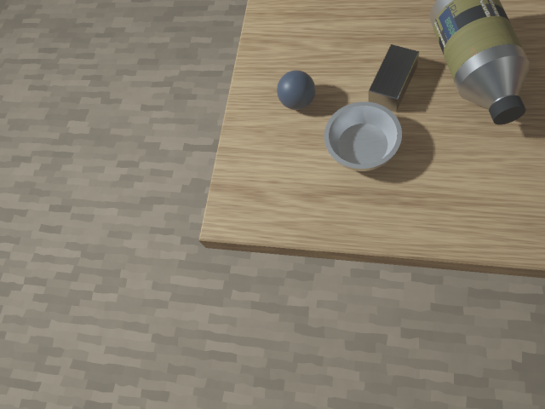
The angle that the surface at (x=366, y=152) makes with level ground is 0°.
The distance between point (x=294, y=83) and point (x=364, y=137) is 0.09 meters.
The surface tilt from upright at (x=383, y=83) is 90°.
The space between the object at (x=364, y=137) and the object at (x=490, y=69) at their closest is 0.07 meters.
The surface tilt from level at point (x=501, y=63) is 37°.
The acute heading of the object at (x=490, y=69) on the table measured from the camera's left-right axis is 80°.
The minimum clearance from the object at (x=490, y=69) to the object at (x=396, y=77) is 0.02 meters.
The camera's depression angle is 65°.
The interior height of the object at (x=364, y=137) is 0.02 meters.
